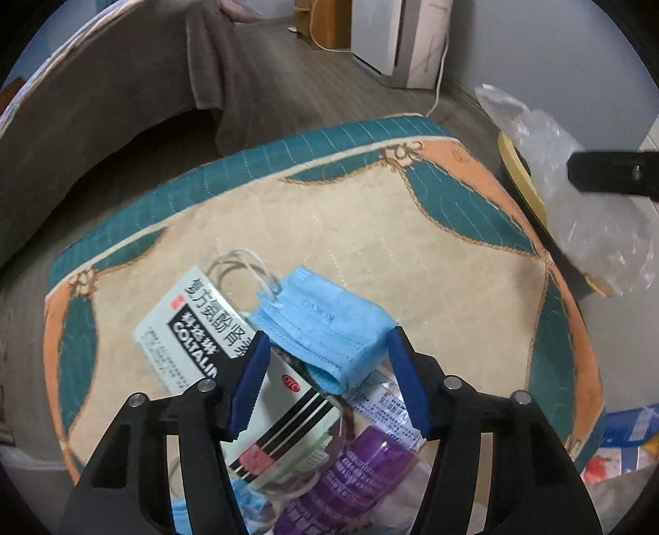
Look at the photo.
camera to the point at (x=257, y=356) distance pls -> 3.8 inches
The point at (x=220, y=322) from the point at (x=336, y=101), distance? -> 31.3 inches
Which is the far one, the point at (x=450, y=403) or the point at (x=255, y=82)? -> the point at (x=255, y=82)
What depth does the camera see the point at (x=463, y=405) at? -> 2.5 inches
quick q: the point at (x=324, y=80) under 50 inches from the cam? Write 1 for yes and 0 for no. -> 1
